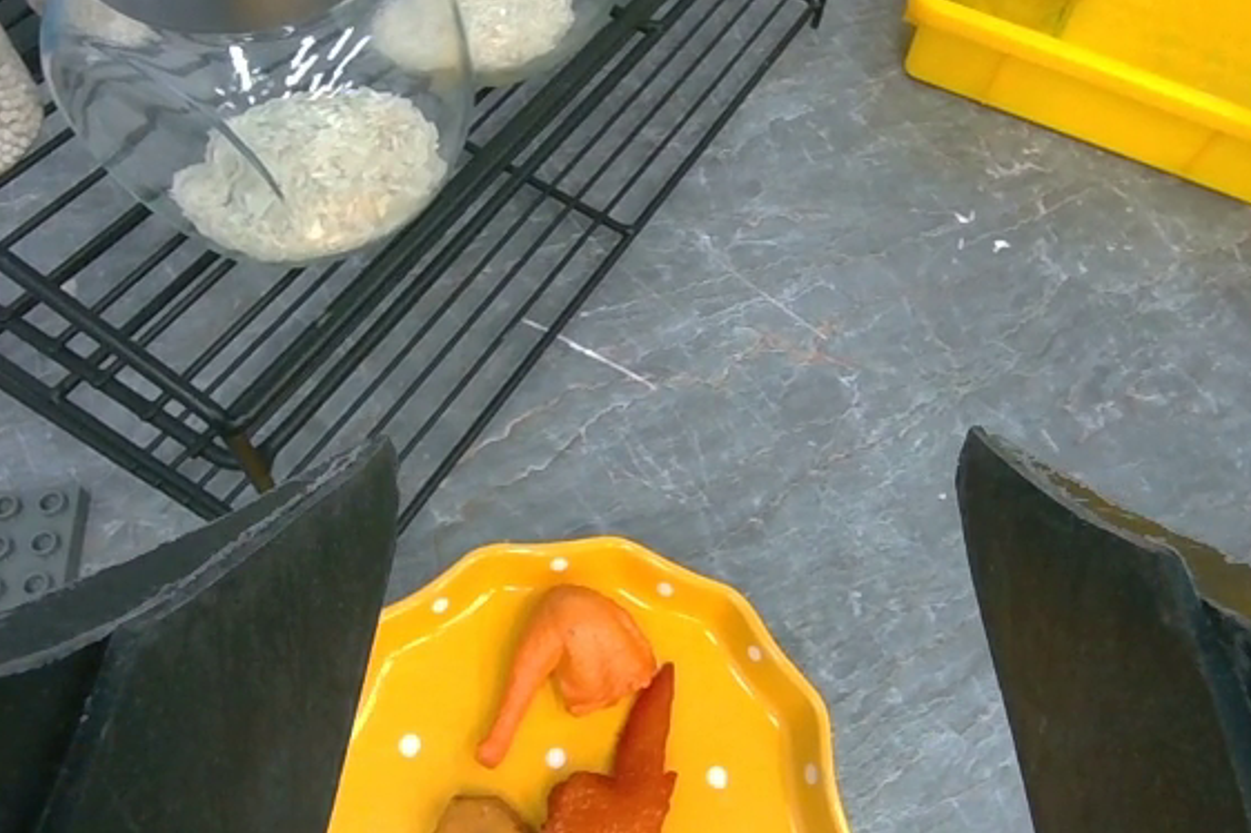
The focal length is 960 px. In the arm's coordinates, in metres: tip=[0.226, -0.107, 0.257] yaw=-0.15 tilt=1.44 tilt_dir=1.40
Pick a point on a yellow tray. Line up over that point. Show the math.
Yellow tray: pixel (753, 822)
Spot straight below the gripper: (596, 740)
Gap right in the picture ≈ 0.056 m
Gap up in the picture ≈ -0.026 m
Picture right, in the arm's axes = (cos(yaw), sin(yaw)) = (cos(-0.15), sin(-0.15)) = (0.989, -0.149)
Picture up, in the arm's axes = (-sin(yaw), cos(yaw)) = (0.149, 0.989)
Move = gap right * picture right + gap up * picture up = 0.056 * (0.989, -0.149) + (-0.026) * (0.149, 0.989) = (0.052, -0.034) m
Goal = tip + move = (0.226, -0.107) + (0.052, -0.034) = (0.278, -0.141) m
Length of the move = sqrt(0.052^2 + (-0.034)^2) = 0.062 m
Already lined up (within 0.02 m)? 0.062 >= 0.02, so no
